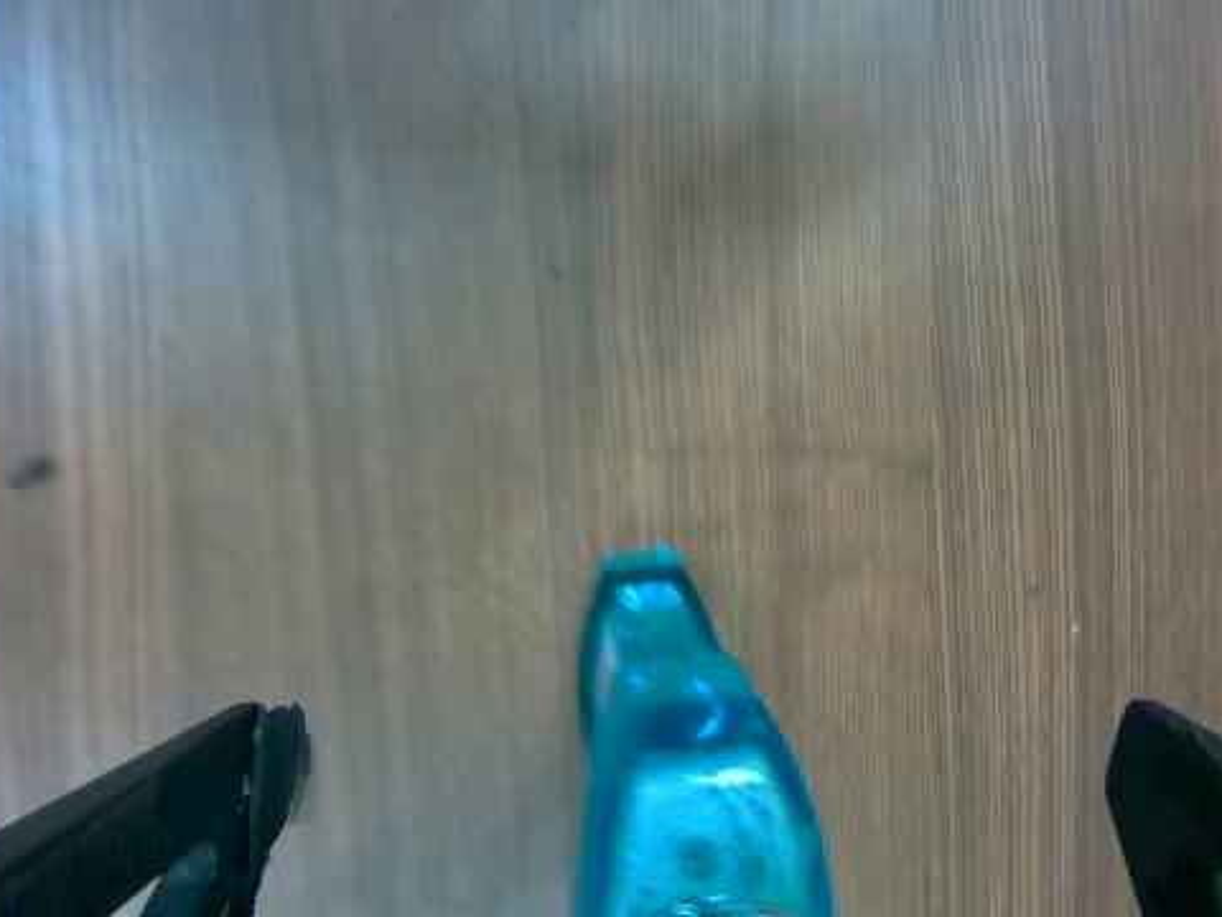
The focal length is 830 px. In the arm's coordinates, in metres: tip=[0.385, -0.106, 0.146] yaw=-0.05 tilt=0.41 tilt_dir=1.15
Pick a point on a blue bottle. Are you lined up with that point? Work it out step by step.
Blue bottle: pixel (701, 816)
Spot straight below the gripper: (614, 534)
Error right in the picture ≈ 0.004 m
Error up in the picture ≈ -0.016 m
Picture right, in the arm's axes = (cos(yaw), sin(yaw)) = (cos(-0.05), sin(-0.05)) = (0.999, -0.050)
Picture up, in the arm's axes = (-sin(yaw), cos(yaw)) = (0.050, 0.999)
Move = error right × picture right + error up × picture up = 0.004 × (0.999, -0.050) + (-0.016) × (0.050, 0.999) = (0.003, -0.016) m
Target = tip + move = (0.385, -0.106) + (0.003, -0.016) = (0.388, -0.122) m
Length of the move = √(0.003² + (-0.016)²) = 0.016 m
Lined up (within 0.02 m)? 0.016 < 0.02, so yes
